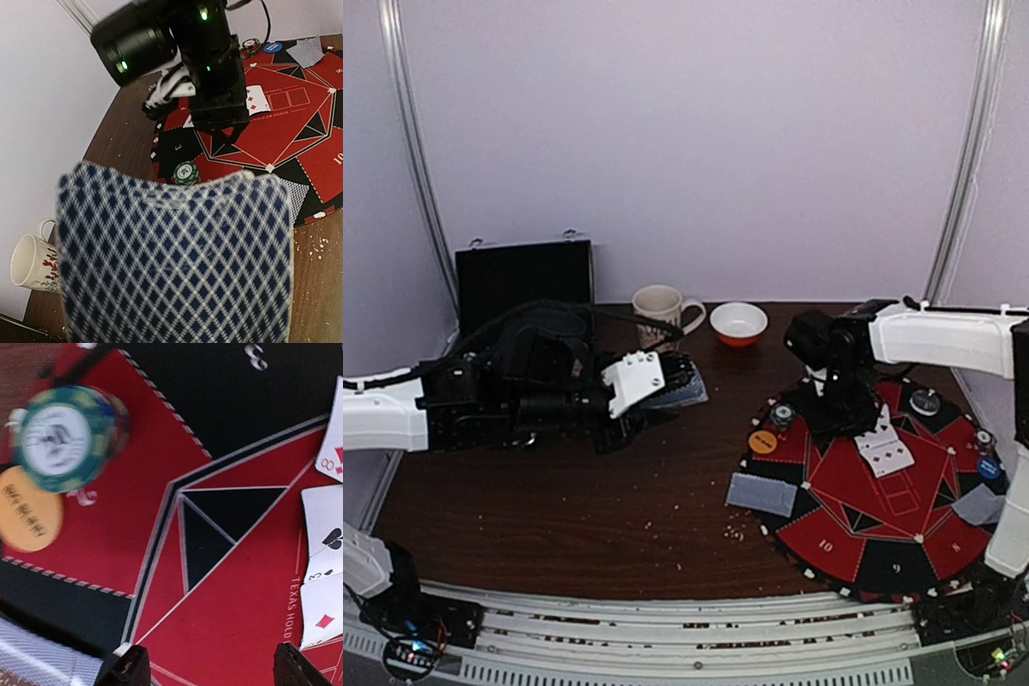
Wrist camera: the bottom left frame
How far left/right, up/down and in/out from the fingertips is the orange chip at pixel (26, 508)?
Should be 10.3 centimeters left, 4.7 centimeters up and 4.9 centimeters forward.
